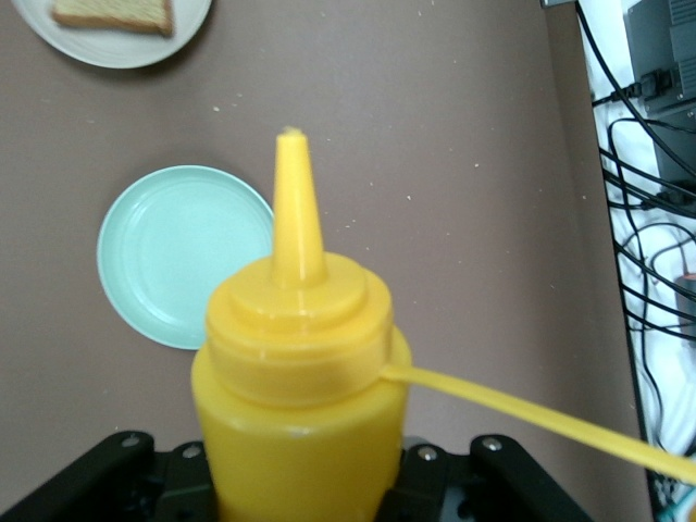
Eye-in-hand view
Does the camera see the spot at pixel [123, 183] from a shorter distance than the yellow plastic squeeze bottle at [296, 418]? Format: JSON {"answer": false}
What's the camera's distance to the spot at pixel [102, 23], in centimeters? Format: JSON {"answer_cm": 43}
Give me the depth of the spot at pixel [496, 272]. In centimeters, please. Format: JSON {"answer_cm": 51}
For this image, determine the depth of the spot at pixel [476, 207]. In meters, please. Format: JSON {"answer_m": 0.50}
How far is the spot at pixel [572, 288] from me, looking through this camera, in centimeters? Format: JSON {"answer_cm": 52}
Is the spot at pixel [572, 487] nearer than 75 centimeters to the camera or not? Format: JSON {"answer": true}
